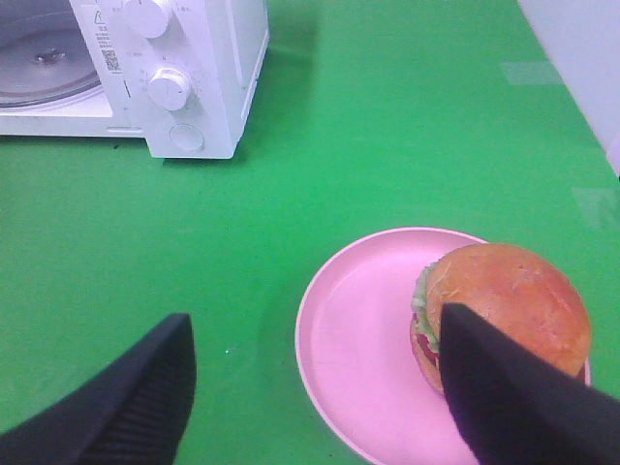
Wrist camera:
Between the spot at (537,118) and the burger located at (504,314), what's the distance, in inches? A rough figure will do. 15 inches
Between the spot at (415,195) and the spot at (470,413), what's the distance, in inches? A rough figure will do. 17 inches
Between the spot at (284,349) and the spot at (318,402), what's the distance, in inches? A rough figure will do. 2 inches
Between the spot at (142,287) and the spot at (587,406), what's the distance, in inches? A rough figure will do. 16 inches
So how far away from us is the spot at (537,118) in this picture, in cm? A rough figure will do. 60 centimetres
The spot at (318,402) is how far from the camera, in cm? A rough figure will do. 35 centimetres
